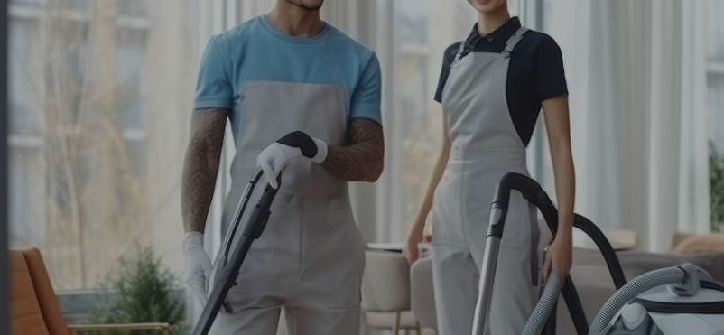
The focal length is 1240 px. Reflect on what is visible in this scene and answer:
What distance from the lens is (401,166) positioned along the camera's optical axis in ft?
21.8

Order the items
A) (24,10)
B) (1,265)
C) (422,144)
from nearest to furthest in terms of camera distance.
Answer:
1. (1,265)
2. (24,10)
3. (422,144)

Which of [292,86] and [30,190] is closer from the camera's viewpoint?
[292,86]

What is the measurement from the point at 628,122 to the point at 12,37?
3652mm

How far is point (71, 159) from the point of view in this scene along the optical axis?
5.76m

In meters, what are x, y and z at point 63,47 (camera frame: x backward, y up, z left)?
(-5.71, 0.54, 1.34)

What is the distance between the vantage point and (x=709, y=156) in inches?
308

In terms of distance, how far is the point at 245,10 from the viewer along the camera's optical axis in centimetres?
613

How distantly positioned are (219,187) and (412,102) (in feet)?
4.36

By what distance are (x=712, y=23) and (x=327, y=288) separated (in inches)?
223

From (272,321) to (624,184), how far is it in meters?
4.82

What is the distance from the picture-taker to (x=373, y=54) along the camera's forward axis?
301cm

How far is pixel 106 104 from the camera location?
586 centimetres

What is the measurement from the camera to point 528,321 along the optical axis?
126 inches

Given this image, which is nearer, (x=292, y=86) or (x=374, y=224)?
(x=292, y=86)

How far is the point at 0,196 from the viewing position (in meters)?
1.55

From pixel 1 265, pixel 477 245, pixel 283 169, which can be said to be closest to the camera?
pixel 1 265

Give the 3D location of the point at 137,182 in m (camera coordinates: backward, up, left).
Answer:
(-5.97, -0.07, 1.06)

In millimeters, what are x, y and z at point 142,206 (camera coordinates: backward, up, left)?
(-5976, -185, 1039)

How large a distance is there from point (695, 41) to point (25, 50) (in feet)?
13.7

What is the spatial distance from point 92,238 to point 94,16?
3.35 feet

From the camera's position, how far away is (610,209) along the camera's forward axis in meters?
7.33

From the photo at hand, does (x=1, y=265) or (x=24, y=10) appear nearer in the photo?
(x=1, y=265)
